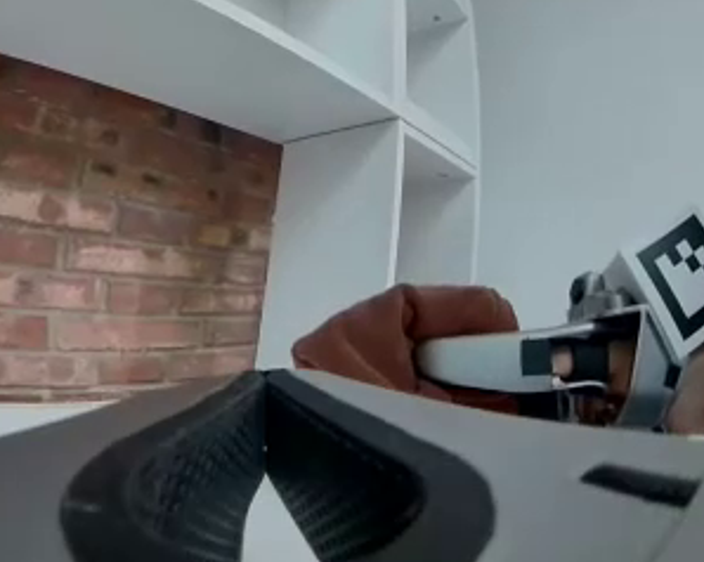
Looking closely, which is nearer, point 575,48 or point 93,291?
point 93,291

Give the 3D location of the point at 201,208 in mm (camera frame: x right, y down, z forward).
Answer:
(-249, -116, 554)

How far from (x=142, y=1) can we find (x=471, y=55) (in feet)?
2.153

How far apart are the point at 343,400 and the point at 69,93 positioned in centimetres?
53.5

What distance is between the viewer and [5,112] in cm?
28.6

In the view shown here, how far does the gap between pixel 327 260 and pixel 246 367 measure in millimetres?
318

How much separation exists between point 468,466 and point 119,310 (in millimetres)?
546

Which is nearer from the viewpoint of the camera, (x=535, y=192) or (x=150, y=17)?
(x=150, y=17)

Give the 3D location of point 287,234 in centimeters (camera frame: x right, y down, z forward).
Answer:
(-10.1, -7.1, 55.8)

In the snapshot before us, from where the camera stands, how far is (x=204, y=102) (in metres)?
0.408

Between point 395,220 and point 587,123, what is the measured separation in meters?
0.769

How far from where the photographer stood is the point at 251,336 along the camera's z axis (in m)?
0.686

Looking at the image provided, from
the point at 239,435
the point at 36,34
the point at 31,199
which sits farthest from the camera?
the point at 31,199

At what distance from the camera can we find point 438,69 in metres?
0.683

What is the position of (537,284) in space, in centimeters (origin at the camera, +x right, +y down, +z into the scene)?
(48.8, 2.2, 95.3)

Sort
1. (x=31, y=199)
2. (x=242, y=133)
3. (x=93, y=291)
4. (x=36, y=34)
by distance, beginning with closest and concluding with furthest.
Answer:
1. (x=36, y=34)
2. (x=31, y=199)
3. (x=93, y=291)
4. (x=242, y=133)

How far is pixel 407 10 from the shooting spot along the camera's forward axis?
24.14 inches

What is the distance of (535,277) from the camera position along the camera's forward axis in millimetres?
955

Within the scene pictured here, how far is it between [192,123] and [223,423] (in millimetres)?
563

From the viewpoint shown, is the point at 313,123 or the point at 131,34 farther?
the point at 313,123

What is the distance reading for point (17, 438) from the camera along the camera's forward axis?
57mm

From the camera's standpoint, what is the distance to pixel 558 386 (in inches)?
7.68

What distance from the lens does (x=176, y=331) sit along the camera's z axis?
1.826 ft
